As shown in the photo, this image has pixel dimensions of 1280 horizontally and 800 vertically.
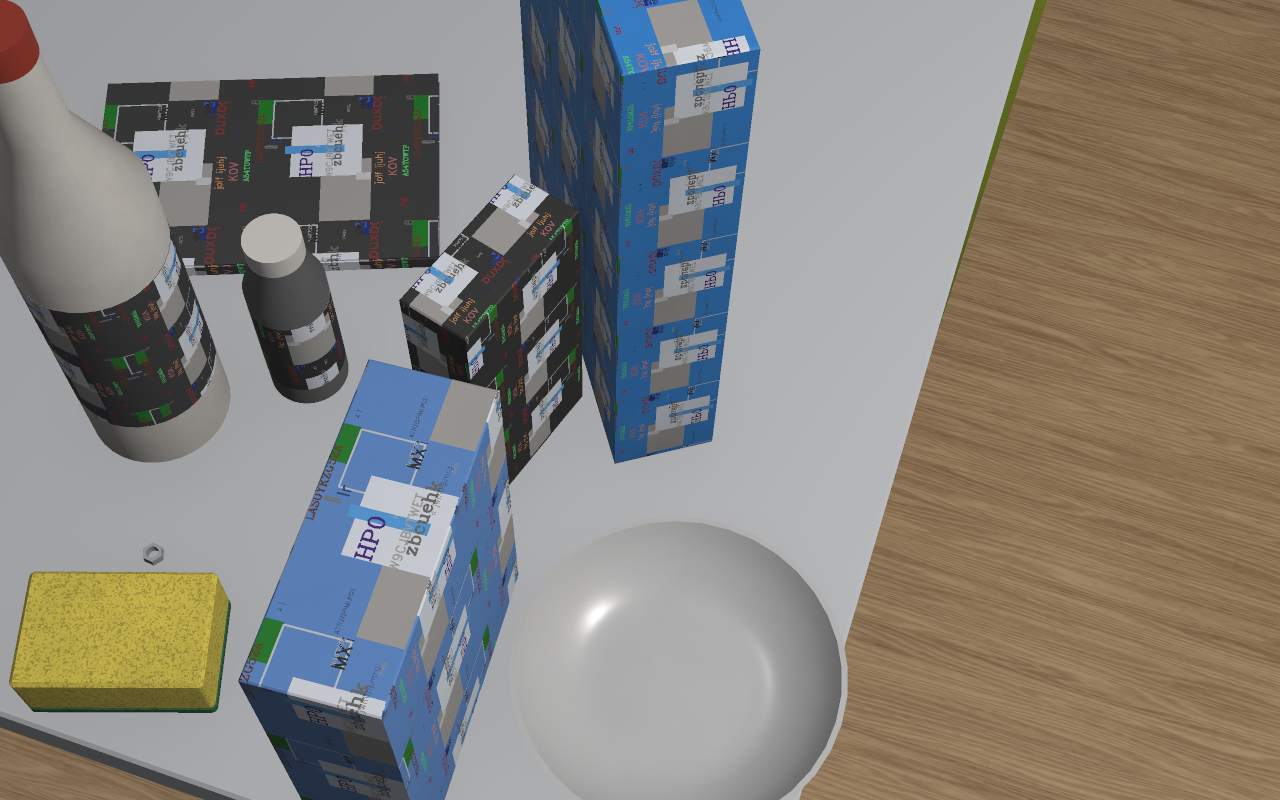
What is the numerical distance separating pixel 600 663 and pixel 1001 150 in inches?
49.76

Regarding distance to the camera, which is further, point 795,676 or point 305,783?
point 795,676

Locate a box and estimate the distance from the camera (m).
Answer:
(646, 194), 0.705 m

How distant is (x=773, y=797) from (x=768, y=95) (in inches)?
17.83

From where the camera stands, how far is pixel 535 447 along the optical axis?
90.8 cm

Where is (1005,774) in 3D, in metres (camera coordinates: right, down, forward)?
(0.346, 0.355, 1.584)

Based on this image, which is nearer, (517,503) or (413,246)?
(517,503)

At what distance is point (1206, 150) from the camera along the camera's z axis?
1.962 meters

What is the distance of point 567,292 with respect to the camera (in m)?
0.825

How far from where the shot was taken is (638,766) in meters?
0.825

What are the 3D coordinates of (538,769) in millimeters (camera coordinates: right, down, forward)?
(-50, 183, 827)

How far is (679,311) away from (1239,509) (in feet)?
3.683

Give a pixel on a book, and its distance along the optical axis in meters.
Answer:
(291,164), 0.997 meters

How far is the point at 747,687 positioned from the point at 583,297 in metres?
0.220

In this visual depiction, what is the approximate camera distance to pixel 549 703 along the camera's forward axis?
82.9cm

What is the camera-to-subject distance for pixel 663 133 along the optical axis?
26.48 inches

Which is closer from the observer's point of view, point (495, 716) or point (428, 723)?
point (428, 723)

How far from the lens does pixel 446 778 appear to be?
0.808 meters

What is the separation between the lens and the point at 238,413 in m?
0.923
